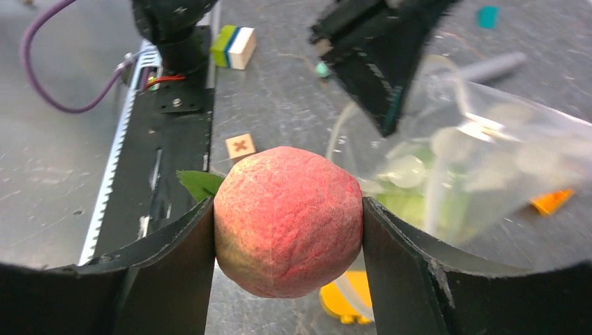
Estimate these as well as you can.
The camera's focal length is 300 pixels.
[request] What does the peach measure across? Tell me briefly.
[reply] Something like 6.4cm.
